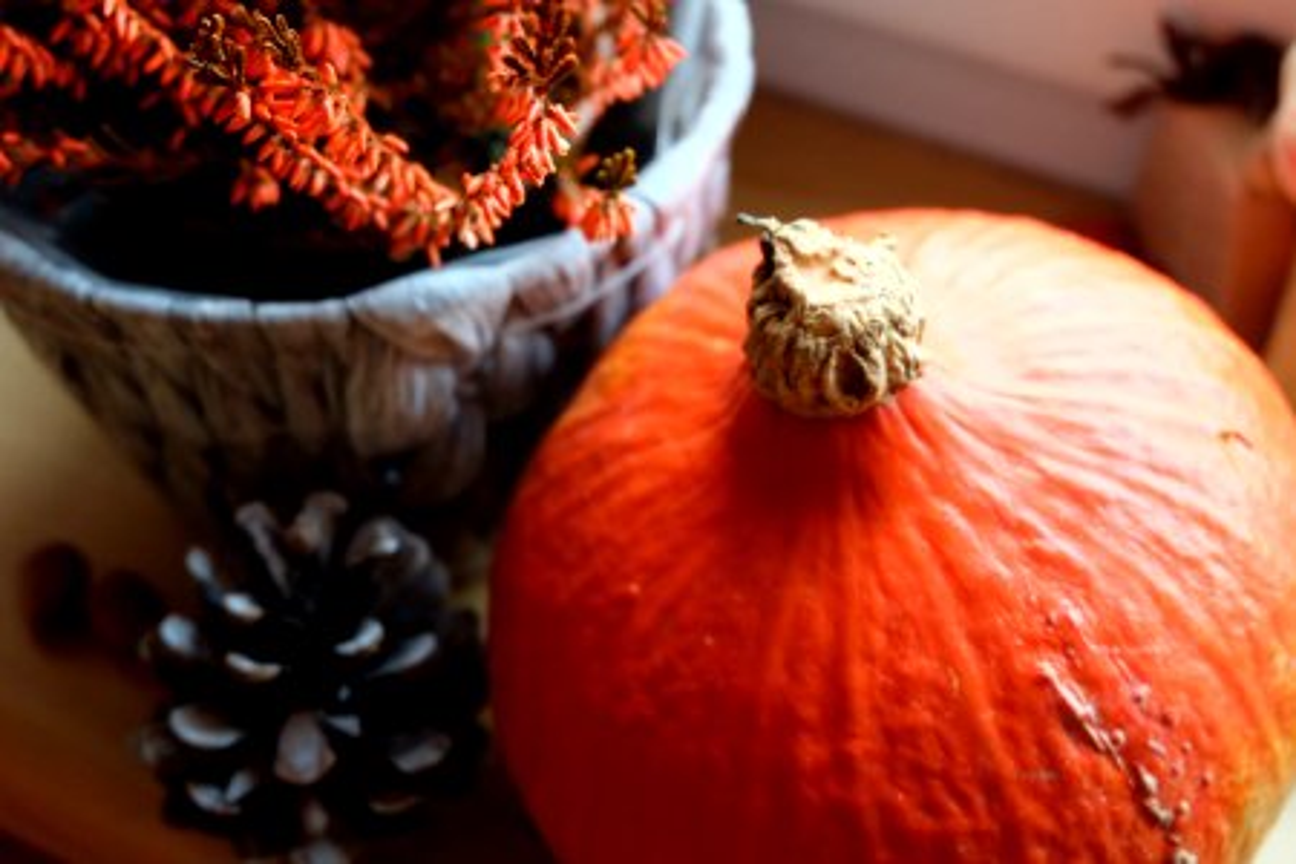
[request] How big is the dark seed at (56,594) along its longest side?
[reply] 0.020 m
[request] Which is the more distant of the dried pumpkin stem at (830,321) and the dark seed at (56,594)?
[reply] the dark seed
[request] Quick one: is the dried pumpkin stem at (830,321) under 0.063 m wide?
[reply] yes
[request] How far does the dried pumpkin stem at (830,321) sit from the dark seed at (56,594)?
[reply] 0.188 m
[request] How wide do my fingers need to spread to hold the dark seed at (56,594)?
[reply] 0.013 m
